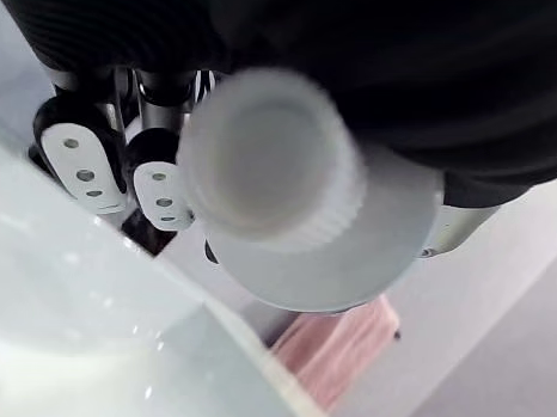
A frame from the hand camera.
Input: depth of the white ribbed cap at <271, 152>
(in millimetres)
Output: 63
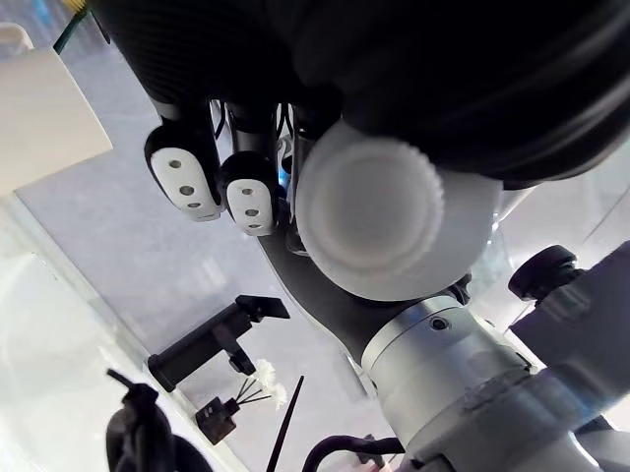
Input: depth of the white cap at <379, 210>
(in millimetres)
Output: 67
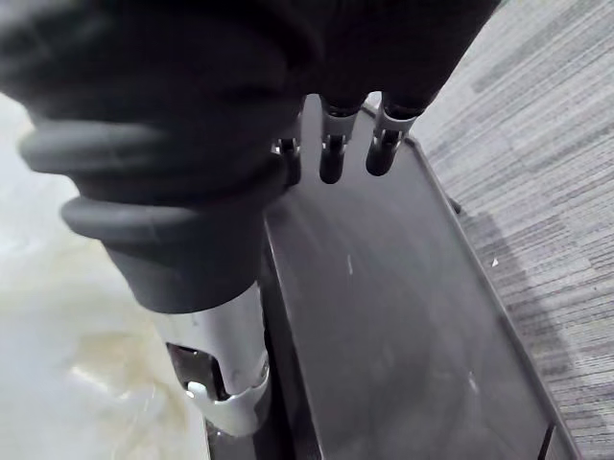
Input: depth of the surface at <205, 303>
(in millimetres)
Output: 62
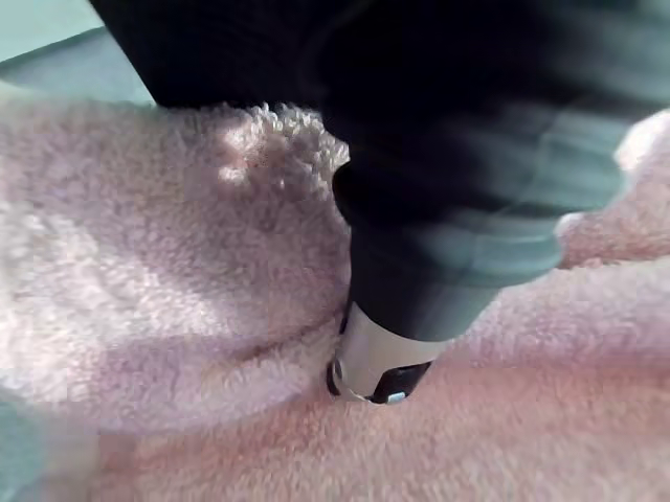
Input: depth of the surface at <424, 162>
(in millimetres)
Output: 66
